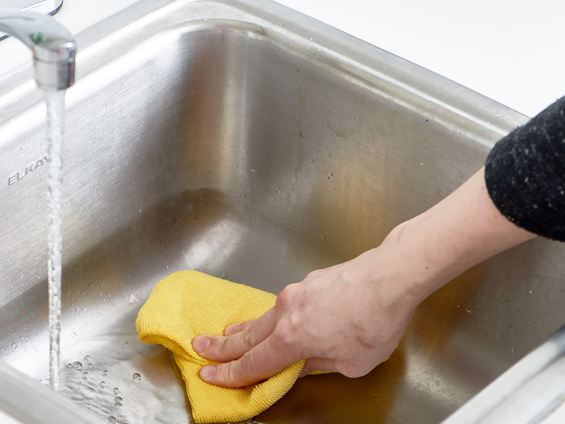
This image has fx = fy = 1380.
Operator: the depth at the yellow microfiber cloth at column 209, row 317?
Robot: 985 millimetres.
